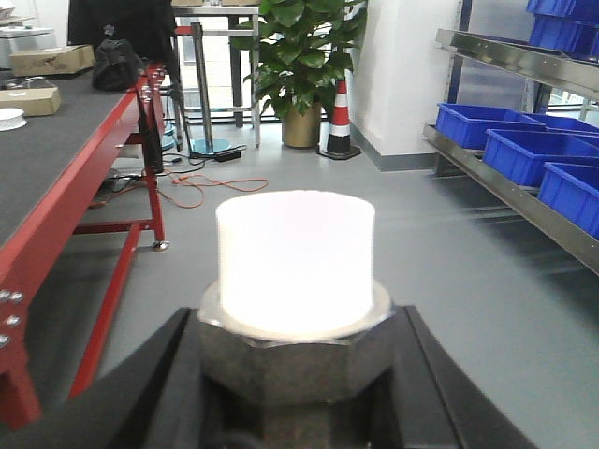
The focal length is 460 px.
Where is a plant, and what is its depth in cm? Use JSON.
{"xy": [299, 56], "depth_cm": 283.6}
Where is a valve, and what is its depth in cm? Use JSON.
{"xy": [295, 282], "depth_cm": 9.1}
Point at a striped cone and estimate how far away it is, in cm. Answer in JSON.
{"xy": [339, 117], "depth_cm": 301.4}
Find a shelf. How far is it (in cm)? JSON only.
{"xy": [505, 194], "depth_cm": 201.6}
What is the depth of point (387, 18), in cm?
261.2
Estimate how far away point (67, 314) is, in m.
1.706
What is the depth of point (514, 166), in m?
2.010
